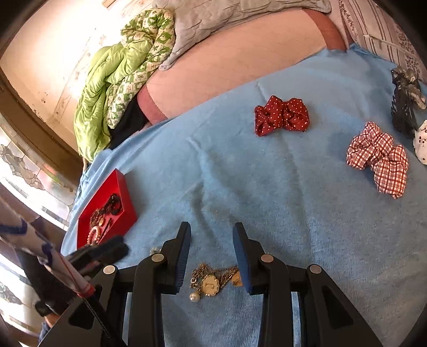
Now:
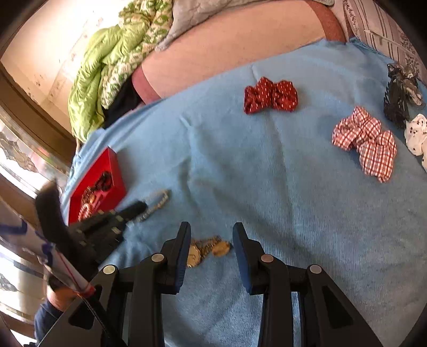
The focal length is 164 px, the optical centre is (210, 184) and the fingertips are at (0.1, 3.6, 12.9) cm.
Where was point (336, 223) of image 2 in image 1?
[354, 245]
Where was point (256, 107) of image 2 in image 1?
[268, 128]
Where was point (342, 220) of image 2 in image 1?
[359, 242]
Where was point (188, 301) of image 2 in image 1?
[207, 329]
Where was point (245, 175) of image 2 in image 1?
[260, 201]
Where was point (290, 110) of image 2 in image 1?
[303, 130]
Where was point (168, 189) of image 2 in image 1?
[181, 217]
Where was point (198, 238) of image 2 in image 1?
[216, 268]
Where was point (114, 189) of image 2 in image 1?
[124, 213]
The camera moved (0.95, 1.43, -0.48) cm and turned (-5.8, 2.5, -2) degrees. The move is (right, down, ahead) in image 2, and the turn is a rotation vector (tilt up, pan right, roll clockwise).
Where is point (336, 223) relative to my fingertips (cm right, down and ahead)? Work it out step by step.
In image 1: (354, 245)
Lens distortion: too large to triangulate
Estimated depth ~ 11.6 cm
Right of the camera ~ 11.7 cm
Down from the camera ~ 3.6 cm
From the fingertips = (right, down, depth) - fingertips = (11.7, 3.6, 11.6) - (0.1, 3.6, 12.9) = (11.6, 0.0, -1.3) cm
Between the fingers? no
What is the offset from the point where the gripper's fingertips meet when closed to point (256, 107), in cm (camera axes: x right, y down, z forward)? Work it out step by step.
In image 1: (268, 128)
Lens distortion: too large to triangulate
Estimated depth ~ 21.6 cm
Right of the camera ~ 6.7 cm
Down from the camera ~ -11.3 cm
From the fingertips = (right, down, depth) - fingertips = (6.7, -11.3, 21.6) - (0.1, 3.6, 12.9) = (6.6, -14.9, 8.7) cm
Between the fingers? no
